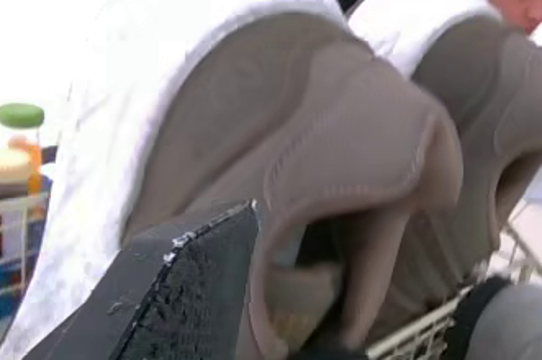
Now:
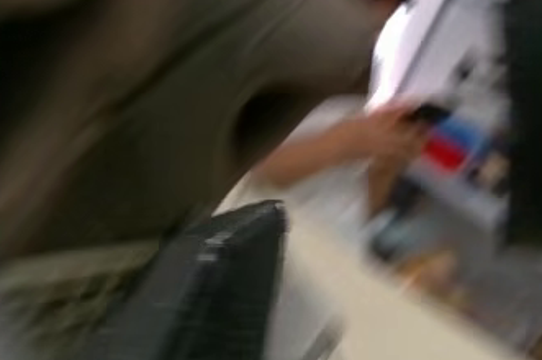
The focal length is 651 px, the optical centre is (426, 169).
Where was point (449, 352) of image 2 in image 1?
out of view
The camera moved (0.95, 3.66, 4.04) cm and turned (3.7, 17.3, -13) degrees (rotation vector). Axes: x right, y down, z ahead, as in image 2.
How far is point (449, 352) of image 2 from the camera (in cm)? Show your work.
Same point in image 1: out of view, so can't triangulate
Depth ≈ 78.5 cm
